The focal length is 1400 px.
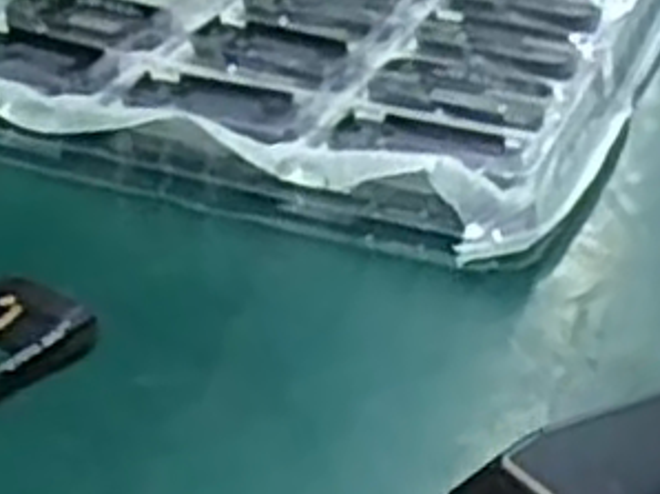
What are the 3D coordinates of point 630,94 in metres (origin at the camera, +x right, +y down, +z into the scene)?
(0.137, -0.070, 0.648)

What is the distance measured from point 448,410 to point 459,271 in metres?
0.085

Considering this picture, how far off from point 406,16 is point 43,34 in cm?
16.8

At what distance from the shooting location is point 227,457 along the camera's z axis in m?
0.436

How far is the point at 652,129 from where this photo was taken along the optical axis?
2.074 feet

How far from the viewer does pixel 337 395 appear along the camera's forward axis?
1.530 feet

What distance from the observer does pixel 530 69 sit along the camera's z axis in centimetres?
62.1

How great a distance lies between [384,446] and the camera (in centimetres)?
44.2

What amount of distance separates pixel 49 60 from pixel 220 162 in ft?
0.381

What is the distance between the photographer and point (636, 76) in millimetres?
663

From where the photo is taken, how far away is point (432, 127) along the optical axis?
56.9 cm

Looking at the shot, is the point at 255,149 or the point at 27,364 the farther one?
the point at 255,149

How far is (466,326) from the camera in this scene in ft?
1.652

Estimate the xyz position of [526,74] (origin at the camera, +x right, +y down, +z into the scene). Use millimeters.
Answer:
(85, -75, 614)

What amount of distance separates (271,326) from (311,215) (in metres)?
0.064

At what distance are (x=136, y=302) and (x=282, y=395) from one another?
74 mm

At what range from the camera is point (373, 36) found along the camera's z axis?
0.645m

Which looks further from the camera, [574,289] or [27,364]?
[574,289]

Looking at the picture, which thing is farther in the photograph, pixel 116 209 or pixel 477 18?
pixel 477 18

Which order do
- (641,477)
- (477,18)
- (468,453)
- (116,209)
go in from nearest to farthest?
(641,477) → (468,453) → (116,209) → (477,18)

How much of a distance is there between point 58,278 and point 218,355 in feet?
0.242

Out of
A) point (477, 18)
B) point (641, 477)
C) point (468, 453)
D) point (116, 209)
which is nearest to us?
point (641, 477)

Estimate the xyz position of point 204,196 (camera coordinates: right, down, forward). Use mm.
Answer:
(-49, -20, 553)
